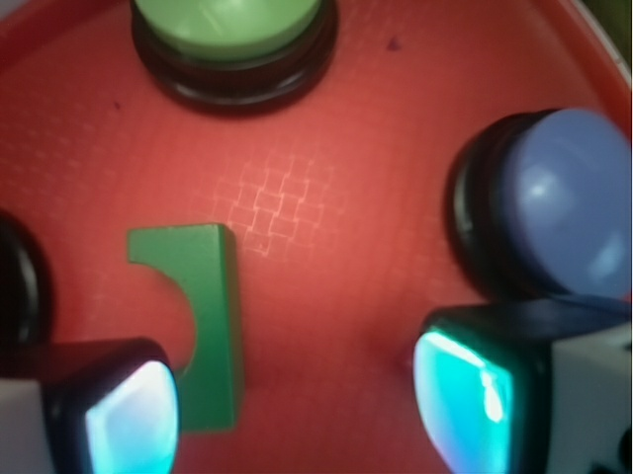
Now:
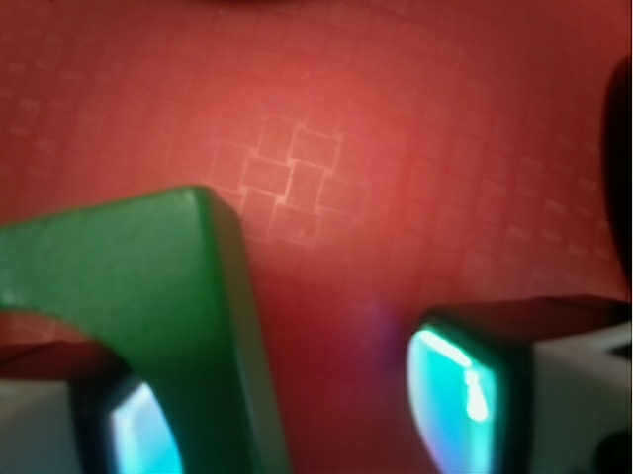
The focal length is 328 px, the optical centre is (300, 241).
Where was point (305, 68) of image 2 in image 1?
[265, 157]
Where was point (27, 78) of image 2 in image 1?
[107, 157]
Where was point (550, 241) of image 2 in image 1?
[404, 253]
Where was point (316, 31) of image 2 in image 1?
[272, 136]
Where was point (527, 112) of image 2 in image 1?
[393, 179]
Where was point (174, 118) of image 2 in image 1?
[193, 184]
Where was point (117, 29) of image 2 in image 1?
[161, 132]
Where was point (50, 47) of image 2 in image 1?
[121, 140]
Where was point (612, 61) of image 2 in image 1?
[461, 141]
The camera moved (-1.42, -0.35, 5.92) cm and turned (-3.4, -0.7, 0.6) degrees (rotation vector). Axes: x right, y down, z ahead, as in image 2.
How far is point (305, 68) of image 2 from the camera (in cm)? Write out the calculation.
Same point in image 1: (265, 157)
Lens distortion: small
Corrected for the turn = (265, 157) rotated by (3.4, 0.7, -0.6) degrees = (267, 136)
Parallax in y = 136 - 68 = 68 px
Pixels from centre = 136 - 241 = -105 px
Depth = (focal length * move down - pixels from centre * move ahead) / parallax = (328 * (-0.35) - (-105) * 5.92) / 68 = (-114.8 - (-621.6)) / 68 = 506.8 / 68 = 7.5 cm
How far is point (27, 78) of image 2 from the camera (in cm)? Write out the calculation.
Same point in image 1: (107, 157)
Lens distortion: too large to triangulate
Depth by eye ≈ 6.8 cm
